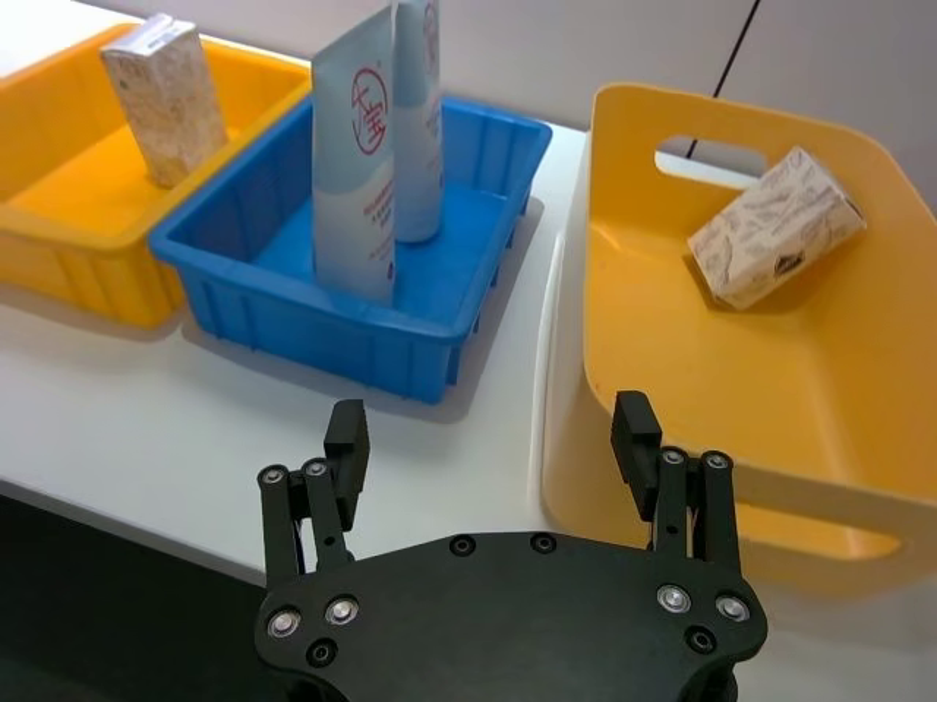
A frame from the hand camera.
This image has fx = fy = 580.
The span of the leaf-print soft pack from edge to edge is 0.07 m.
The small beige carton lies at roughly 0.38 m from the camera.
